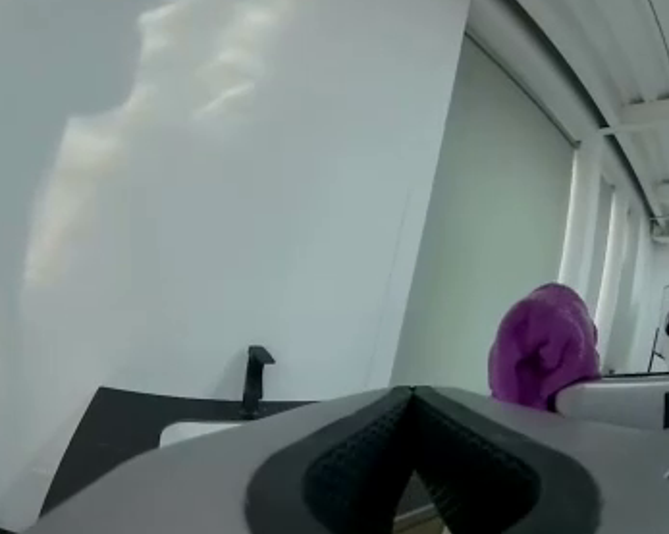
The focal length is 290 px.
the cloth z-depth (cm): 12.7
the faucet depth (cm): 74.5
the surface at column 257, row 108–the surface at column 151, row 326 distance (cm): 65.9
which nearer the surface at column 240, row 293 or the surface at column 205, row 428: surface at column 205, row 428
